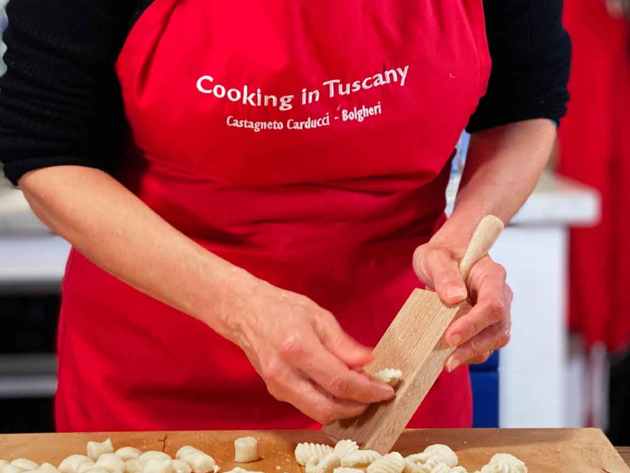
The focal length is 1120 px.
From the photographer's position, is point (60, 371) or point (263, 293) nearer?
point (263, 293)

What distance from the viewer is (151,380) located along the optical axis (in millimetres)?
1155

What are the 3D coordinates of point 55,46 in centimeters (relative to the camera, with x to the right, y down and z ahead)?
(-24, -18, 105)

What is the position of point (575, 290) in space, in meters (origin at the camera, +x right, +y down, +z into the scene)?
(0.58, 0.12, 2.49)

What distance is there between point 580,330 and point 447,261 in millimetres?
1539

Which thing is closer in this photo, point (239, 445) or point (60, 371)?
point (239, 445)

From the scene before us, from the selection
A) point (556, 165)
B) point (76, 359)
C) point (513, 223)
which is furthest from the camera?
point (556, 165)

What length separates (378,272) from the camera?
46.1 inches

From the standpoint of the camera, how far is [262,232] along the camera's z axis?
1.14m

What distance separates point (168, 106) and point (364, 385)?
1.12ft

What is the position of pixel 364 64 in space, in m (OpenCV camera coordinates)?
(0.05, -0.16, 1.06)

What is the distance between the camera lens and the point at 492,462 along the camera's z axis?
940mm

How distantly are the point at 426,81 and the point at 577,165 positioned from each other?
1433 mm

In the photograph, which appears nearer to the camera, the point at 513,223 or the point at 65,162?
the point at 65,162

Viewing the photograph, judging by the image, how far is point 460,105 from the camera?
114 cm

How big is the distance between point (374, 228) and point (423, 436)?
0.24 m

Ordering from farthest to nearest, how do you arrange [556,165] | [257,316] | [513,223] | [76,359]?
[556,165] → [513,223] → [76,359] → [257,316]

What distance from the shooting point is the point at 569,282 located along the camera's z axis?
2.52 m

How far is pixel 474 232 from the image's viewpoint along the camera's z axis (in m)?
1.07

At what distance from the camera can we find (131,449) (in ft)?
3.19

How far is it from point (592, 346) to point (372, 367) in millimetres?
1562

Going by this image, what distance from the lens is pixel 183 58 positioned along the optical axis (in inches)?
41.9

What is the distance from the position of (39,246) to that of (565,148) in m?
1.20
